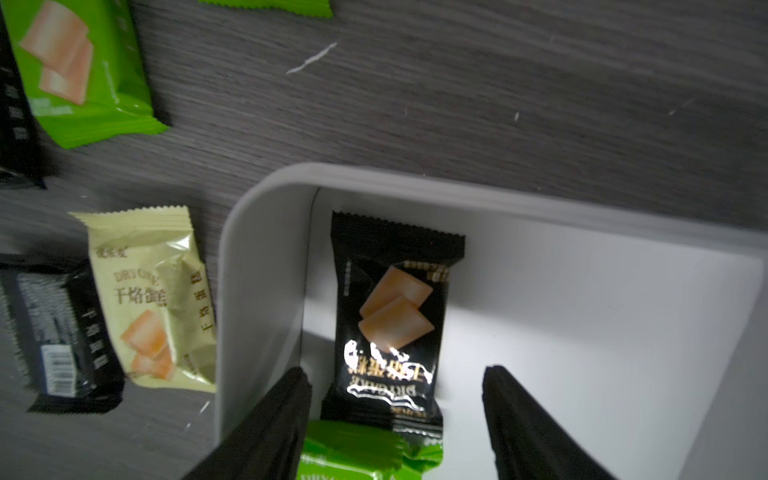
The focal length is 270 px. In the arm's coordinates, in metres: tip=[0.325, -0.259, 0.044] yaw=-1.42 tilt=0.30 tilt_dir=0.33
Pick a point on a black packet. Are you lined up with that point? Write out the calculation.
Black packet: at (390, 316)
Going straight down, the gripper lands at: (389, 360)
Gap right in the image ≈ 0.001 m
Gap up in the image ≈ 0.017 m
Image right, in the arm's axes = (cos(yaw), sin(yaw)) = (cos(-1.42), sin(-1.42)) = (0.150, -0.989)
Image up, in the arm's axes = (-sin(yaw), cos(yaw)) = (0.989, 0.150)
Move = gap right · image right + gap up · image up = 0.001 · (0.150, -0.989) + 0.017 · (0.989, 0.150) = (0.017, 0.002) m
Target = tip + move = (0.325, -0.259) + (0.017, 0.002) = (0.342, -0.257) m
Length of the move = √(0.017² + 0.002²) = 0.017 m
Lined up (within 0.02 m)? 0.017 < 0.02, so yes
